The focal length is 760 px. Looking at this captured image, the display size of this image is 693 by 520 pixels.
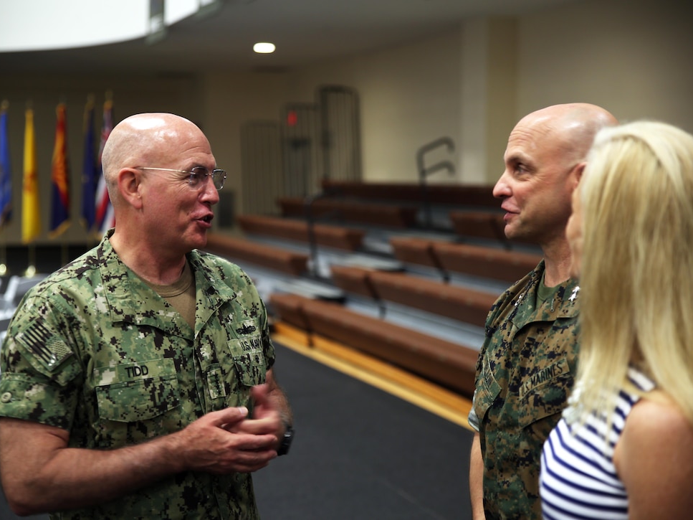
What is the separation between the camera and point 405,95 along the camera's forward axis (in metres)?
10.6

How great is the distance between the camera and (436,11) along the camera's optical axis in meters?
7.70

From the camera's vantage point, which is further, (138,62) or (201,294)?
(138,62)

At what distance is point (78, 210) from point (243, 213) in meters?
3.99

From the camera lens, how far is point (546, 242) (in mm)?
1609

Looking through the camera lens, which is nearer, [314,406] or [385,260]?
[314,406]

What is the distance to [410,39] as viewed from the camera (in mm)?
9938

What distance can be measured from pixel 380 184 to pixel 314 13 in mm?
3352

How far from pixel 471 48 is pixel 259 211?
21.8 ft

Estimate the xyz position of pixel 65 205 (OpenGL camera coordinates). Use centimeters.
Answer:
(-406, 79, -1086)

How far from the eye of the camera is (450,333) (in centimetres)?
626

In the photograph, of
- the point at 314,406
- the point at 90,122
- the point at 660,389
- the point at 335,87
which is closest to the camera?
the point at 660,389

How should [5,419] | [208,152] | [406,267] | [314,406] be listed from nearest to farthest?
[5,419], [208,152], [314,406], [406,267]

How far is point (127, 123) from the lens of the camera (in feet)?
5.67

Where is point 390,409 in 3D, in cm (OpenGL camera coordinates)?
(30, -103, -521)

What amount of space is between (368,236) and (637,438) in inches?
336

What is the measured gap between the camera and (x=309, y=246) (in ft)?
32.0

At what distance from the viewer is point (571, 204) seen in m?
1.57

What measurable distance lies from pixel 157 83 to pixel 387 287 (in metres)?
9.81

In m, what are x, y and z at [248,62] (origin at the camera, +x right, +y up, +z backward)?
(-1.36, 2.73, -10.42)

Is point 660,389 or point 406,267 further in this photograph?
point 406,267

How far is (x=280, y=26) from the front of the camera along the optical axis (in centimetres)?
780

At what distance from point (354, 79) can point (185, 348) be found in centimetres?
1064
